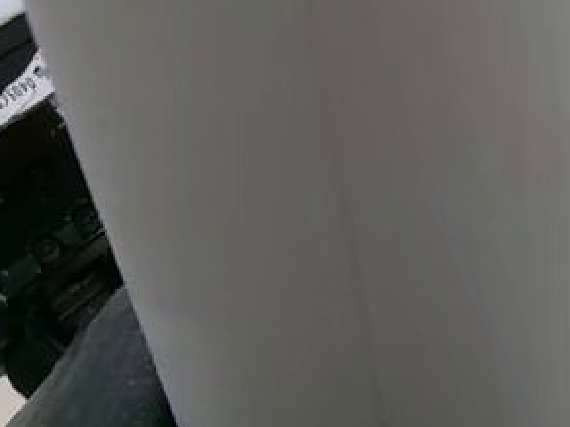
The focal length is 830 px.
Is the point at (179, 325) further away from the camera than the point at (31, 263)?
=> No
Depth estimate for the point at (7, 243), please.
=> Along the camera's viewing axis, the point at (7, 243) is 15.9 centimetres out.
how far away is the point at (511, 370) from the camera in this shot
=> The point at (511, 370) lies at roughly 5.6 centimetres from the camera.
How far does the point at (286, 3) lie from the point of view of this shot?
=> From where the picture was taken, the point at (286, 3) is about 4.8 centimetres away.
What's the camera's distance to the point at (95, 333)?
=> Seen from the camera, the point at (95, 333) lies at a depth of 7.3 centimetres.
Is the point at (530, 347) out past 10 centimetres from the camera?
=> No
